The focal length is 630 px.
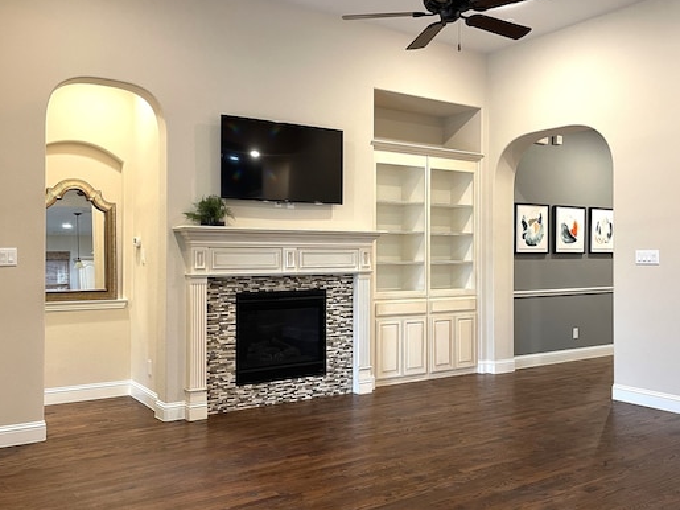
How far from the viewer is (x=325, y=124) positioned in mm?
5768

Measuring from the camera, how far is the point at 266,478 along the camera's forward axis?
3.62 meters

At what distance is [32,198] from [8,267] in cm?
49

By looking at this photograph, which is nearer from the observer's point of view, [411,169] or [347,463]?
[347,463]

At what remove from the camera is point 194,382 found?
4.99 meters

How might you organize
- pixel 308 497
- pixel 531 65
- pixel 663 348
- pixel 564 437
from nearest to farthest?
pixel 308 497
pixel 564 437
pixel 663 348
pixel 531 65

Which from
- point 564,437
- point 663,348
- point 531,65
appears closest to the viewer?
point 564,437

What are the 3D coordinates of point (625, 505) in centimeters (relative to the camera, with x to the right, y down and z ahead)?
(146, 128, 317)

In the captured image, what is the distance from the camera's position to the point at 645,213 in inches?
211

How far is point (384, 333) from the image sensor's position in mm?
6187

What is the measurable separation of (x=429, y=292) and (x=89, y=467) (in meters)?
3.72

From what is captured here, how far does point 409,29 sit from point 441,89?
71 centimetres

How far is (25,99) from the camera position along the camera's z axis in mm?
4412

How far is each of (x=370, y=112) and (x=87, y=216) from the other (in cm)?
278

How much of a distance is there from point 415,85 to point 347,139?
103 centimetres

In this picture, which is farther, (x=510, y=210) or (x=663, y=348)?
(x=510, y=210)

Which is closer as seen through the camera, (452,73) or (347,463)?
(347,463)

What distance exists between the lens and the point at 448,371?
665 cm

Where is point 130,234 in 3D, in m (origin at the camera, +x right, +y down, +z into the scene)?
(-1.93, -0.19, 5.89)

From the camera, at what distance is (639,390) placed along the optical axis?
17.7 feet

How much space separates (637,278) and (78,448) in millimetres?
4629

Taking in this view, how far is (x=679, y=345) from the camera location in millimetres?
5114

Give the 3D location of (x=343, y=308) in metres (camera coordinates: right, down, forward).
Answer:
(0.04, 0.49, 5.82)
